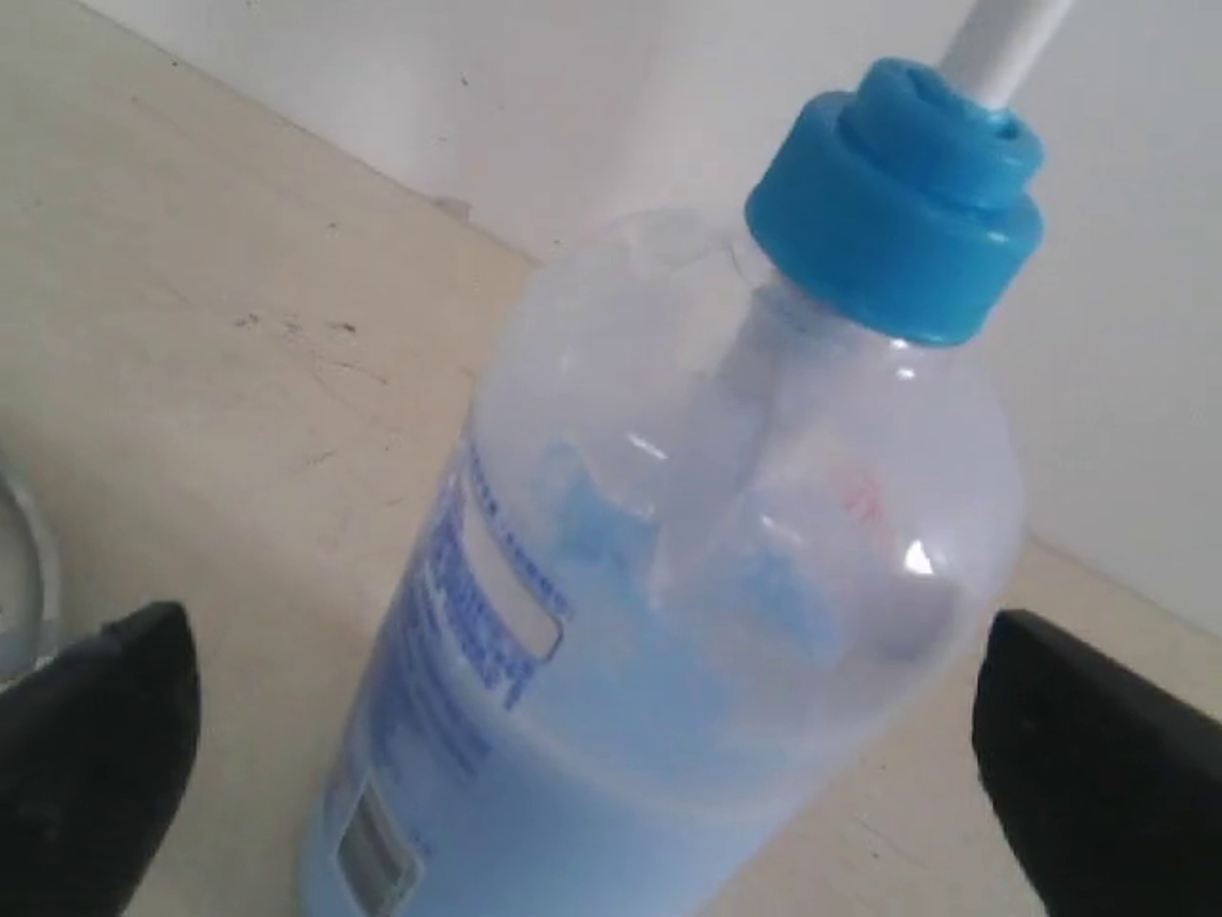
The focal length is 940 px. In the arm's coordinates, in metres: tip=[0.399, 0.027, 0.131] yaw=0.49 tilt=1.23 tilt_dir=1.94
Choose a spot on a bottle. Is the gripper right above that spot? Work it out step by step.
Bottle: at (707, 575)
Going straight down, the gripper lands at: (603, 670)
Offset right in the picture ≈ 0.008 m
Offset up in the picture ≈ 0.005 m
Picture right, in the arm's axes = (cos(yaw), sin(yaw)) = (cos(0.49), sin(0.49)) = (0.882, 0.471)
Picture up, in the arm's axes = (-sin(yaw), cos(yaw)) = (-0.471, 0.882)
Move = offset right · picture right + offset up · picture up = 0.008 · (0.882, 0.471) + 0.005 · (-0.471, 0.882) = (0.005, 0.008) m
Target = tip + move = (0.399, 0.027) + (0.005, 0.008) = (0.404, 0.035) m
Length of the move = √(0.005² + 0.008²) = 0.009 m
Lined up (within 0.02 m)? 0.009 < 0.02, so yes
